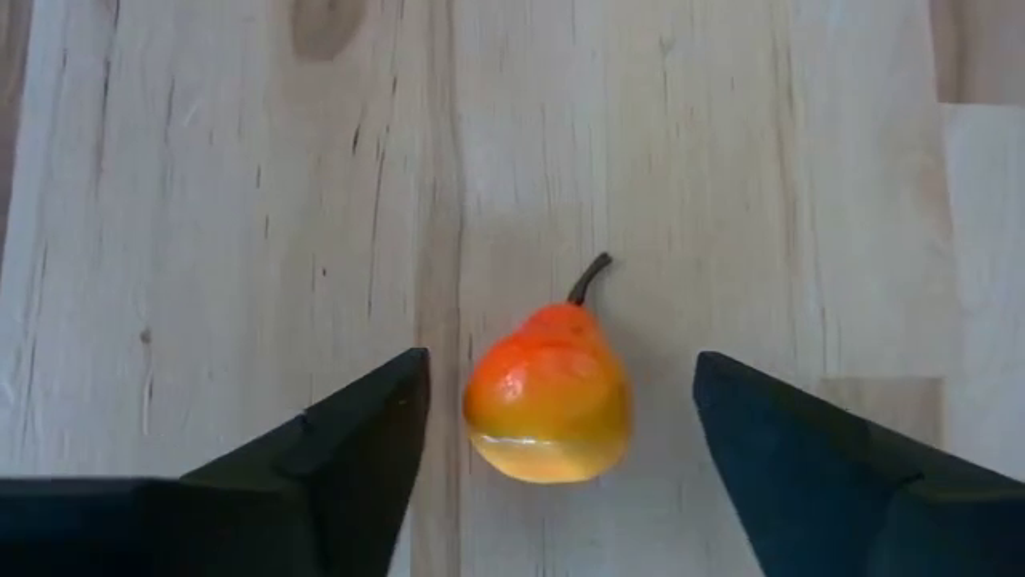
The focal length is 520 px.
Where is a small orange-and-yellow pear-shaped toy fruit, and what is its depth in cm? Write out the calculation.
Location: (546, 398)
Opposite edges: (468, 385), (620, 363)
Span in pixels = √((620 − 468)² + (385 − 363)²) = 154 px
Physical span ≈ 2.8 cm
Depth = focal length × physical span / span in pixels = 520 × 2.8 / 154 = 9.5 cm
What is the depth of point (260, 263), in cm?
11.3
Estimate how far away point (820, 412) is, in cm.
7.7
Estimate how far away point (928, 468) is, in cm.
6.1
